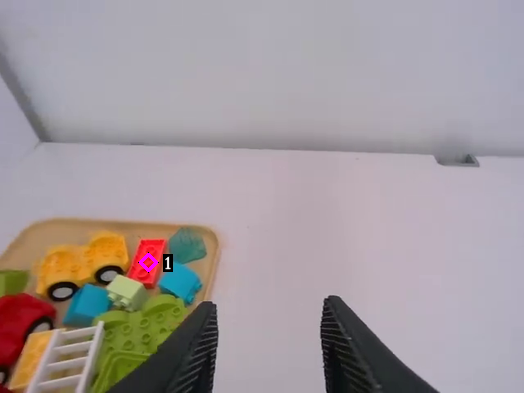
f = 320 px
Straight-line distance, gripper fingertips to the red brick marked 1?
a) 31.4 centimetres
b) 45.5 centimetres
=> a) 31.4 centimetres
